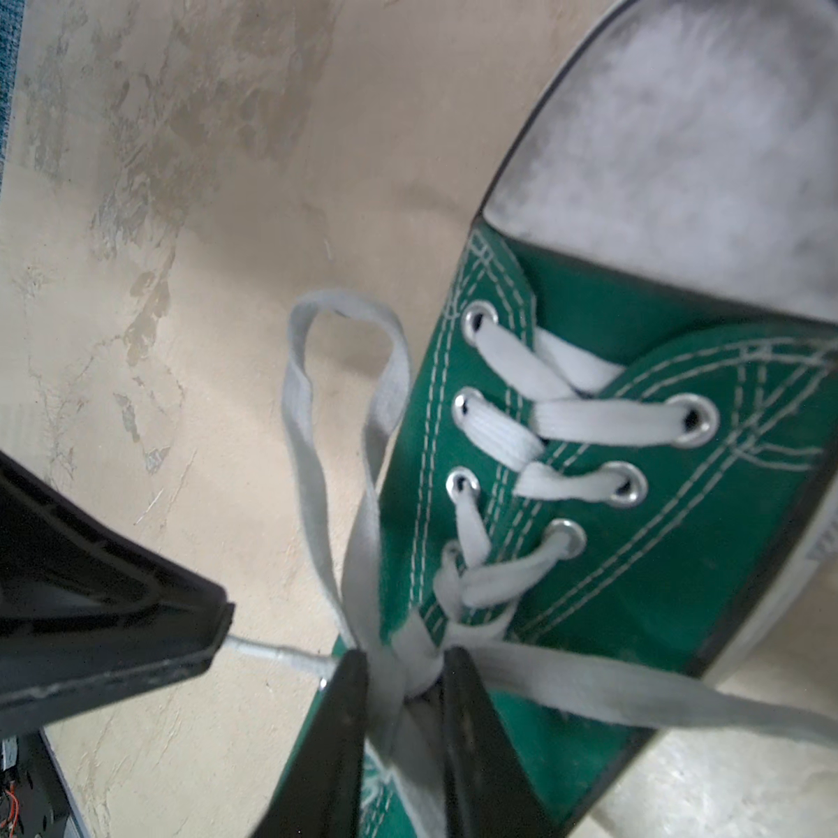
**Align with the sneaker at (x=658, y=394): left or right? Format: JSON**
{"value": "right"}

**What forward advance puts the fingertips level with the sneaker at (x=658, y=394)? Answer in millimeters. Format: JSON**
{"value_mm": 14}

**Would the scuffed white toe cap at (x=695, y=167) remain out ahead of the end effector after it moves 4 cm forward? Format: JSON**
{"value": false}

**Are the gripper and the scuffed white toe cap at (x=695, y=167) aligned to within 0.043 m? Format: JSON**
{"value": false}

